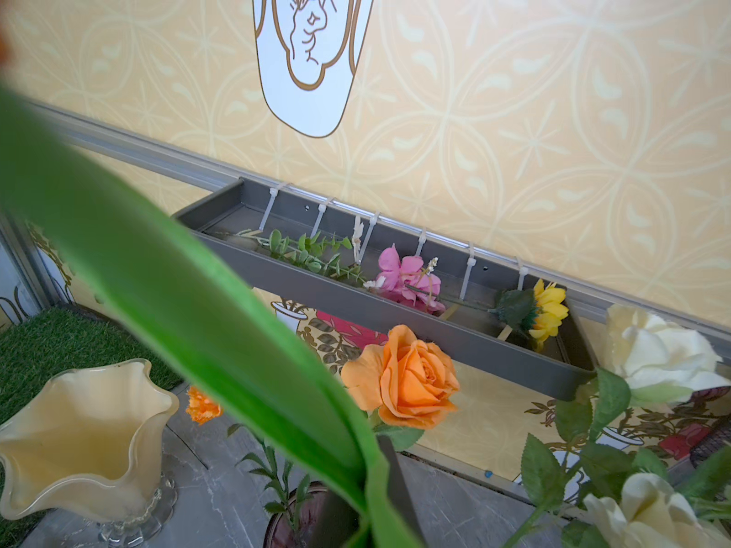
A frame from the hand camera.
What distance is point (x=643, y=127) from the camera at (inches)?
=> 11.4 in
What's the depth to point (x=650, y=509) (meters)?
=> 0.181 m
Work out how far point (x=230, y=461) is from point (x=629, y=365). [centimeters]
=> 55.2 cm
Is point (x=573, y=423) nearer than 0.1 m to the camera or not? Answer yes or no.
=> No
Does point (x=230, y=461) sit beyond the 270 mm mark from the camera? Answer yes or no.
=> Yes
